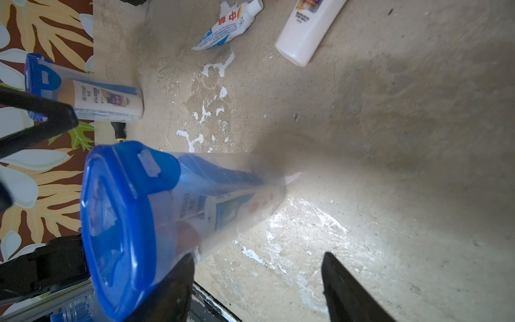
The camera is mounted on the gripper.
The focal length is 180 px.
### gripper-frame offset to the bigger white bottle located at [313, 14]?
4.5cm right / 12.1cm up / 11.8cm forward

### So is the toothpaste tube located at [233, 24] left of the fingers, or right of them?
Left

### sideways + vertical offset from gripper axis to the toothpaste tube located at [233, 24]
2.9cm left / 12.7cm up

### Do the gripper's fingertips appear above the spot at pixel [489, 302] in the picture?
Yes

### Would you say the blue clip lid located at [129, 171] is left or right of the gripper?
Left

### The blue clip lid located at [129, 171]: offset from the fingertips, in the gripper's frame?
6.1cm left / 4.5cm up / 1.1cm forward

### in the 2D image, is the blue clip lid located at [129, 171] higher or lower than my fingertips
Higher

